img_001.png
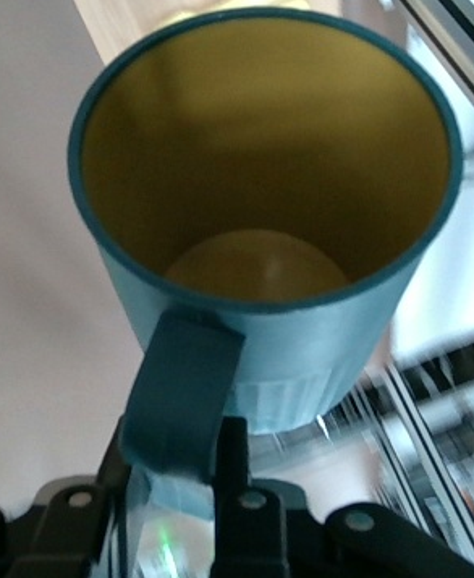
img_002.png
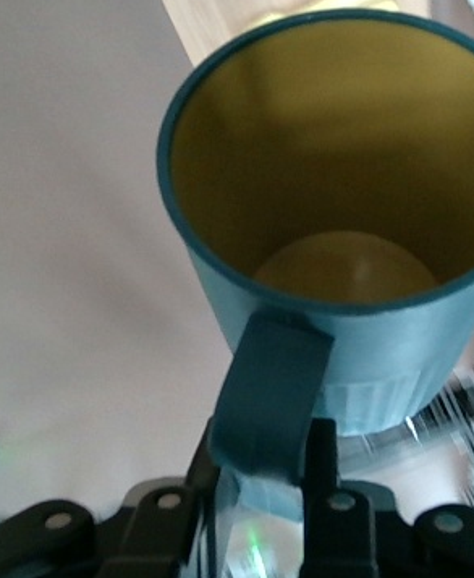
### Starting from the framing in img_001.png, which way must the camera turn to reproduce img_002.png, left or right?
left

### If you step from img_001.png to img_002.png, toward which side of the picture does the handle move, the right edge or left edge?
right edge

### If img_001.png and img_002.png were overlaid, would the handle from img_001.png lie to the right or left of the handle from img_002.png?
left

